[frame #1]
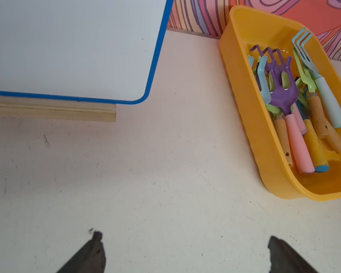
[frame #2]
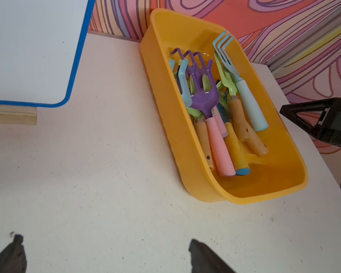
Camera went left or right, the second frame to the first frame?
left
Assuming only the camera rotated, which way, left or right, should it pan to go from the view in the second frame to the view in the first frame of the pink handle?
left
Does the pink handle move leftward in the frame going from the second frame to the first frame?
no
